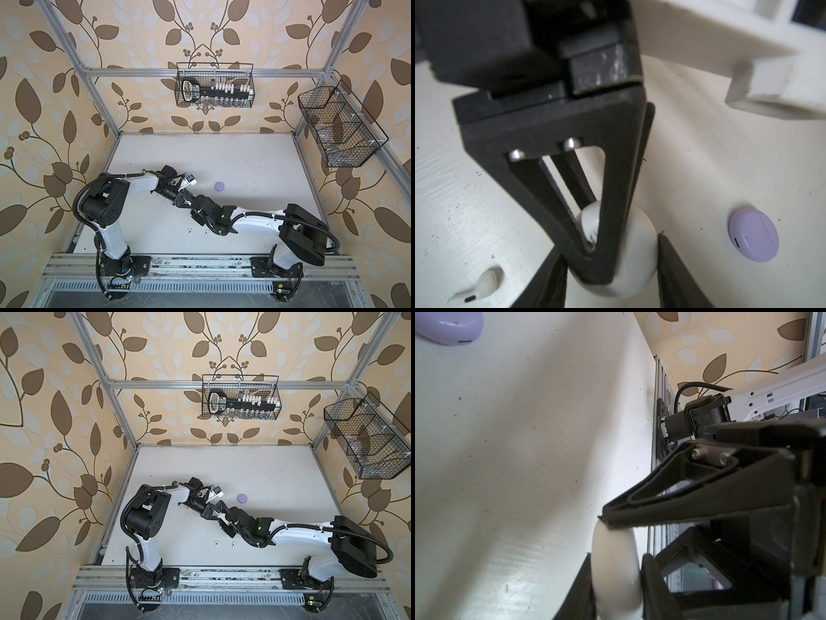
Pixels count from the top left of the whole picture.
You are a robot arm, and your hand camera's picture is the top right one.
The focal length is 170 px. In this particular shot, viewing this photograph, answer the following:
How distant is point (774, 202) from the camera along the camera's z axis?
0.235 m

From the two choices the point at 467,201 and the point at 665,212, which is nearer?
the point at 467,201

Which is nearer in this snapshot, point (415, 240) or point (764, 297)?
point (415, 240)

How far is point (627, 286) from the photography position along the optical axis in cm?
8.5

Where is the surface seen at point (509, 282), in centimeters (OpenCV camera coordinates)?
(-9.1, 9.7, 13.6)

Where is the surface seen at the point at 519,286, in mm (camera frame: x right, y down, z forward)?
(-82, 101, 137)

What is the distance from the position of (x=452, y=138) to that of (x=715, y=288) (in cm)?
29.1

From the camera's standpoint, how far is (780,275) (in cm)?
20.6

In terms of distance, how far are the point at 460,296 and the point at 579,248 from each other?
131 mm

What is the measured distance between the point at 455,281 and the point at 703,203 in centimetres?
23.9

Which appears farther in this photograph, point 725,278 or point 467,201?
point 725,278

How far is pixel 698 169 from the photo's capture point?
0.218m

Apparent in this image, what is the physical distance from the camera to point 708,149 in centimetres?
23.1

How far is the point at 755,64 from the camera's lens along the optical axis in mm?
66

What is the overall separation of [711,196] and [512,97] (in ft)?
0.728

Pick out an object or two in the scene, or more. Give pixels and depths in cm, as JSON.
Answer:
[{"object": "white case", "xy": [638, 239], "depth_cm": 8.8}]

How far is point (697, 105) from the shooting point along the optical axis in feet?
0.818

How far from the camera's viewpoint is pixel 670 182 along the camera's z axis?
20.2cm
